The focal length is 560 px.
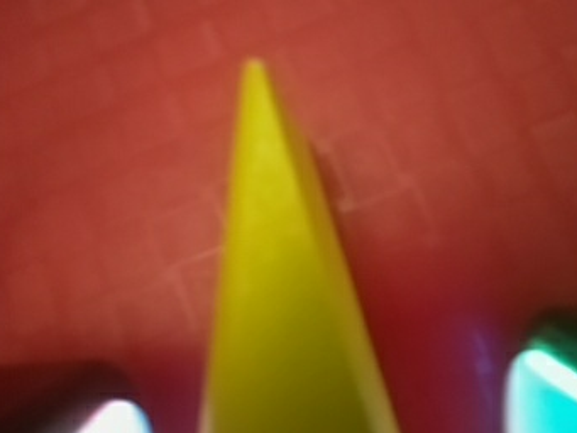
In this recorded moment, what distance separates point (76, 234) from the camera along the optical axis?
8.6cm

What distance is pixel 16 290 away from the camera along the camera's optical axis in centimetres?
8.6

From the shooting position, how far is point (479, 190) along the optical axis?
3.04 inches

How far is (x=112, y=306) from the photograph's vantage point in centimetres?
8.3

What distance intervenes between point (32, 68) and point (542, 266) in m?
0.084

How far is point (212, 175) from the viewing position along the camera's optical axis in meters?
0.084

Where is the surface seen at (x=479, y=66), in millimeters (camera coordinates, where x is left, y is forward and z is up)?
(-28, 79, 22)

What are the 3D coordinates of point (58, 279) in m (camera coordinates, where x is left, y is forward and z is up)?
(0.034, 0.085, -0.009)

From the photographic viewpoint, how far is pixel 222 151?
0.275 ft

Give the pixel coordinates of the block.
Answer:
(293,410)

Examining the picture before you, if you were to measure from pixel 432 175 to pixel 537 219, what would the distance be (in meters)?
0.016

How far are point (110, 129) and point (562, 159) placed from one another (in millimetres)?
67

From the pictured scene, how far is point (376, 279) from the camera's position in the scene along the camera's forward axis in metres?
0.078

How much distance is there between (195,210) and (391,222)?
2.9 centimetres

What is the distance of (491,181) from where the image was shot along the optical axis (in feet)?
0.253
